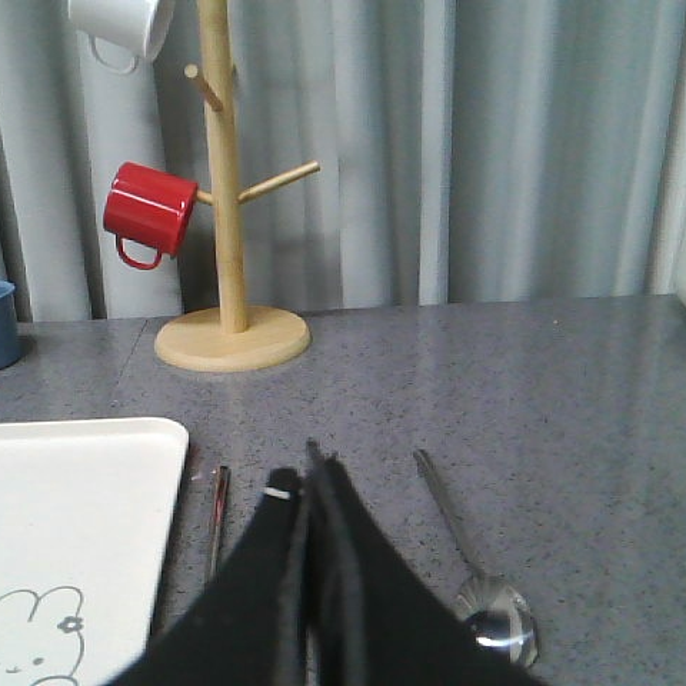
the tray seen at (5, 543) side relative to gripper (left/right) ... left
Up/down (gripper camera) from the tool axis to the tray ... down
